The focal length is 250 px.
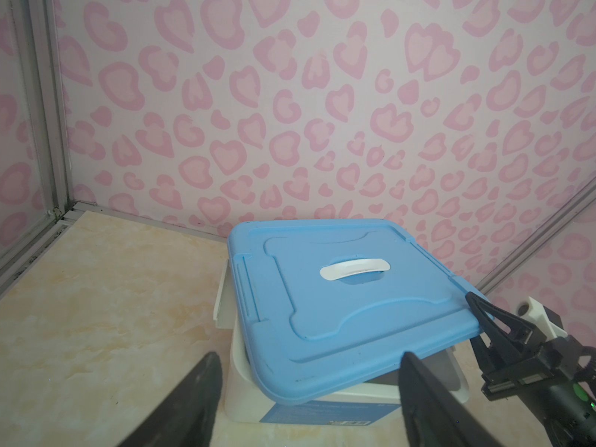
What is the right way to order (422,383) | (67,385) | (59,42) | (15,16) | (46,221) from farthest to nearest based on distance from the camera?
1. (46,221)
2. (59,42)
3. (15,16)
4. (67,385)
5. (422,383)

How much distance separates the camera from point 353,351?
24.2cm

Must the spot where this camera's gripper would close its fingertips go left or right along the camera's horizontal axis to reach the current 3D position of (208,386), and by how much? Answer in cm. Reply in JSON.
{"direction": "left", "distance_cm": 3.2}

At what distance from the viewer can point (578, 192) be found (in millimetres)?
654

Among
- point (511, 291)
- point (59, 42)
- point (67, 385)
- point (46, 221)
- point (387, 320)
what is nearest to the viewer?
point (387, 320)

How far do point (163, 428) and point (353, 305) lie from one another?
24.9 cm

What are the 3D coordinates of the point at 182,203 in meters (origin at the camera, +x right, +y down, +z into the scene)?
(-0.262, -0.043, 0.582)

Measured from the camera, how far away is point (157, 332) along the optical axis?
408 millimetres

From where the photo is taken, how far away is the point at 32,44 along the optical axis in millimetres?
380

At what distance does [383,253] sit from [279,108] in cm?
32.1

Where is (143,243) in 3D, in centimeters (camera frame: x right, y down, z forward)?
(-31.2, 3.7, 52.1)

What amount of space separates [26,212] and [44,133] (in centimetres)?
14.5

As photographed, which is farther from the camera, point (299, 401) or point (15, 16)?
point (15, 16)

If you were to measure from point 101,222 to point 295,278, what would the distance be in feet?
1.469

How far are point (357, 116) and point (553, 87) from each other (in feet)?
1.386

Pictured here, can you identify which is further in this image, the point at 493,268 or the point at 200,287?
the point at 493,268

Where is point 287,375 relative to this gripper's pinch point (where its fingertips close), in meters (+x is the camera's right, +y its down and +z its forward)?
(-0.012, 0.072, 0.122)

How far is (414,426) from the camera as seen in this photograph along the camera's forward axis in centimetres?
8.0

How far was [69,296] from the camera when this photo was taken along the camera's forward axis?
15.75 inches

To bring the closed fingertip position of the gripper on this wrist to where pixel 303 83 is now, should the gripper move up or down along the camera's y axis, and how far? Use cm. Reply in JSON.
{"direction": "up", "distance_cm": 29.6}

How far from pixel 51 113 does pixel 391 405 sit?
69.9 centimetres

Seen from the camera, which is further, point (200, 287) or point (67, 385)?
point (200, 287)

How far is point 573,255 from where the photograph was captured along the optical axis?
655mm

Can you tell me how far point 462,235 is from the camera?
28.09 inches

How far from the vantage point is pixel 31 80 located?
403 mm

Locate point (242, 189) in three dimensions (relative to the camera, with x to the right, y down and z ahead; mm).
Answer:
(-125, -73, 575)

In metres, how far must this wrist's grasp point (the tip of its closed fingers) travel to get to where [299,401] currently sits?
0.147
